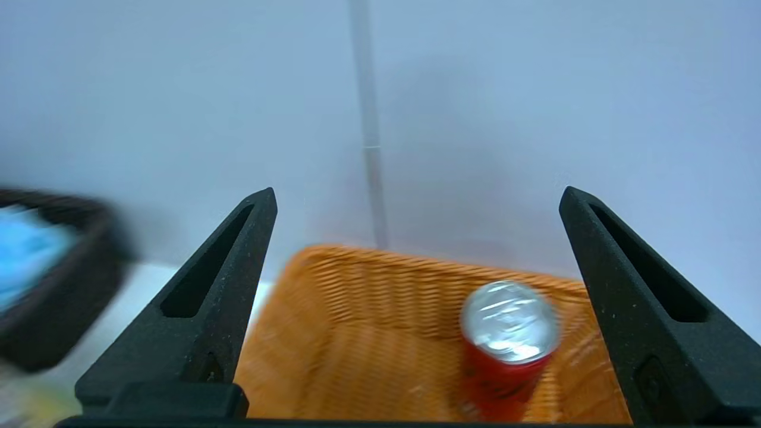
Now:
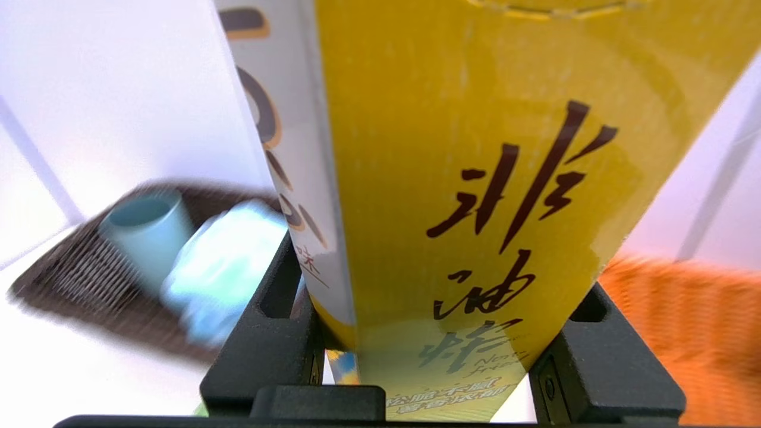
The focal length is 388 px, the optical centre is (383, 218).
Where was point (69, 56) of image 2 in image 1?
out of view
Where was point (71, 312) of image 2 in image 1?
out of view
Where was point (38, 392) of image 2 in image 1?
out of view
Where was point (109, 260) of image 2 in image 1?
out of view
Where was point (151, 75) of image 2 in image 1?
out of view
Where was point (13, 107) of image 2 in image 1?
out of view
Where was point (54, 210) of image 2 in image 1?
out of view
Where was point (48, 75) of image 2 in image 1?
out of view
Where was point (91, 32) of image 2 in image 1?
out of view
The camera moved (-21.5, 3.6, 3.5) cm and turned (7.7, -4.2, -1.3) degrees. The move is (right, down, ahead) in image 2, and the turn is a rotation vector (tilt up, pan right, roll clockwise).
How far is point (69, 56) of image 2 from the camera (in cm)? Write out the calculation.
Same point in image 1: out of view, so can't triangulate
Depth by eye ≈ 41.6 cm
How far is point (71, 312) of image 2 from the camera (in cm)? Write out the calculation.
Same point in image 1: out of view, so can't triangulate
Depth by eye ≈ 37.1 cm
